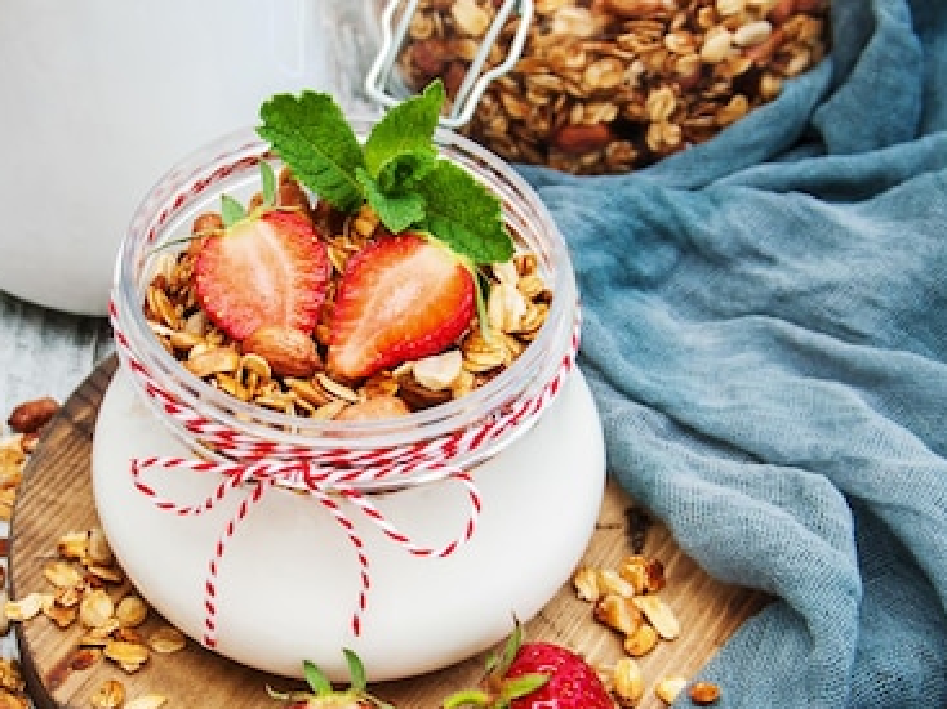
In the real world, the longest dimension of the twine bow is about 6.5 cm.
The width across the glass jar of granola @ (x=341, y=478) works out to 9.9 cm.
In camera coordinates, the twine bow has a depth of 68.5 cm.
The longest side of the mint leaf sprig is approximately 5.7 cm.
